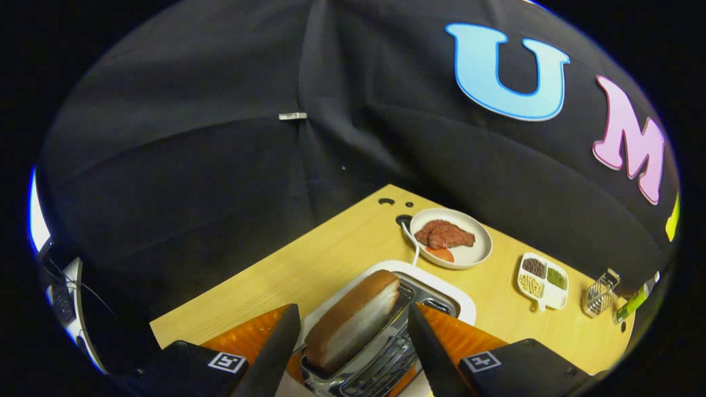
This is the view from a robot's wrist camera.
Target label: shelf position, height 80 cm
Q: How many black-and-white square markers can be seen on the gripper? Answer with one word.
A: Two
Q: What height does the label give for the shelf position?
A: The label gives a height of 80 cm.
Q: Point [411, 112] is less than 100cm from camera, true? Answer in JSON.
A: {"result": true}
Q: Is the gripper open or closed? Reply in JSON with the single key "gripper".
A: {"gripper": "open"}
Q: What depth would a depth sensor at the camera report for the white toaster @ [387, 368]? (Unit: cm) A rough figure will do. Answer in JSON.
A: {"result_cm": 12}
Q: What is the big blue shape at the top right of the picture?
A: It is a letter U.
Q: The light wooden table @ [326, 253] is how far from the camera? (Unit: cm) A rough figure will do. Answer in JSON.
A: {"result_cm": 46}
